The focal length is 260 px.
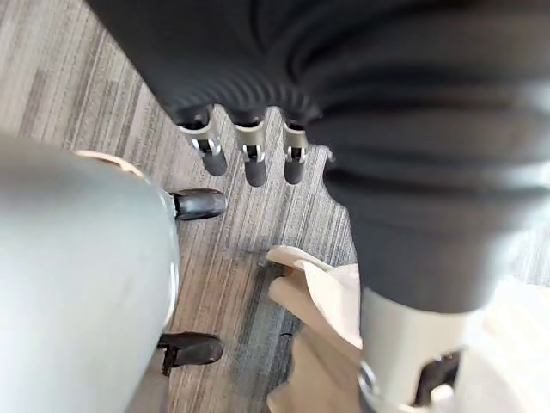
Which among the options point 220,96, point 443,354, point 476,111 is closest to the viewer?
point 476,111

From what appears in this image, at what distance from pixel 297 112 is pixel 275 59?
26 millimetres

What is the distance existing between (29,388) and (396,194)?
0.395 ft

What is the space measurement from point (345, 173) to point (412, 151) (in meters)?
0.017

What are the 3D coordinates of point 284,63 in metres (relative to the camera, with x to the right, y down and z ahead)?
(0.000, -0.036, 0.062)

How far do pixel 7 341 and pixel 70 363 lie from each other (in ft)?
0.226

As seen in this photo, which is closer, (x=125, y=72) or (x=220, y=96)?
(x=220, y=96)

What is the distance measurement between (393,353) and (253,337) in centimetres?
60.4

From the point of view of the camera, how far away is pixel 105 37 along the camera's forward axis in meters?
0.502

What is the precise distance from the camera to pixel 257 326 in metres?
0.608

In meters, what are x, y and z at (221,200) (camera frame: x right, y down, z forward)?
(-0.131, -0.028, 0.554)

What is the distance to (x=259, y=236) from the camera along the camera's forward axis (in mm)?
597

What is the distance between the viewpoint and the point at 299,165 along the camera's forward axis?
0.601 ft

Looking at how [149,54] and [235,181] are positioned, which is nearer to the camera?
[149,54]

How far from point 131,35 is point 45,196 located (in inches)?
4.27

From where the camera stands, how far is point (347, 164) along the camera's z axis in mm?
62

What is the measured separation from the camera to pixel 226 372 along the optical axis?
0.595 m

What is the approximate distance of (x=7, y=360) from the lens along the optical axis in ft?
0.242

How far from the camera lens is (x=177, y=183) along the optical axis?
543mm

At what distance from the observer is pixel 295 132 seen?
14.3cm

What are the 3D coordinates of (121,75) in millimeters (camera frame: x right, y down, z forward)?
(-315, -270, 510)

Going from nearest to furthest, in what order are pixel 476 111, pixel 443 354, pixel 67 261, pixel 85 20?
pixel 476 111, pixel 443 354, pixel 67 261, pixel 85 20
